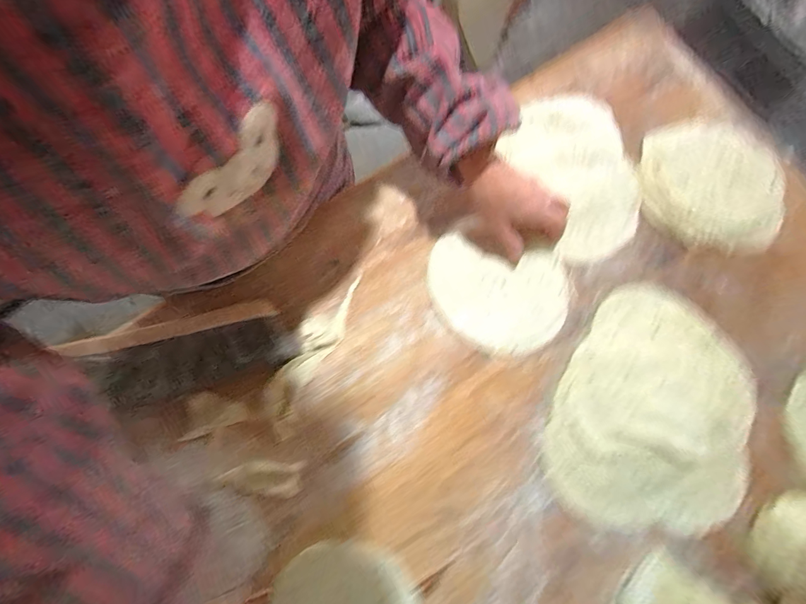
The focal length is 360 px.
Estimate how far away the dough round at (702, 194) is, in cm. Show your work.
Edge pixels: (639, 185), (785, 185)
Real span ≈ 18.7 cm
Span in the image = 785 − 639 = 146 px
Distance = focal length × real span ÷ span in the image = 360 × 18.7 ÷ 146 = 46.1 cm
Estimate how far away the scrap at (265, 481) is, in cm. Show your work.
Edge pixels: (214, 478), (301, 482)
Real span ≈ 9.3 cm
Span in the image = √((301 − 214)² + (482 − 478)²) = 87 px
Distance = focal length × real span ÷ span in the image = 360 × 9.3 ÷ 87 = 38.5 cm
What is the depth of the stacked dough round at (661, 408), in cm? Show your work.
Edge pixels: (647, 282), (647, 529)
Real span ≈ 27.6 cm
Span in the image = 529 − 282 = 247 px
Distance = focal length × real span ÷ span in the image = 360 × 27.6 ÷ 247 = 40.2 cm
